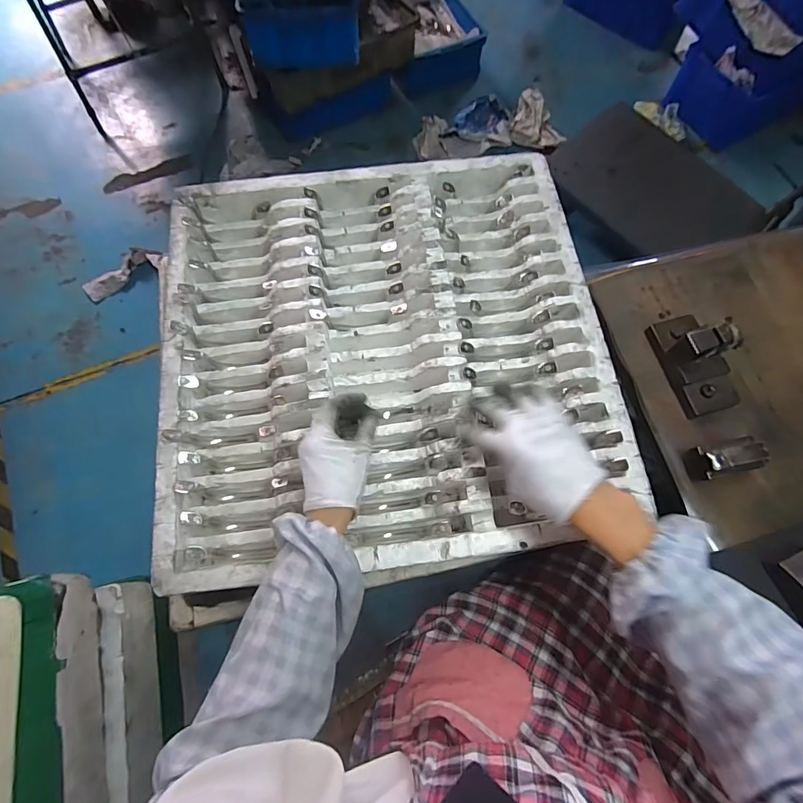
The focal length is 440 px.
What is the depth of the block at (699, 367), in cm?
56.5
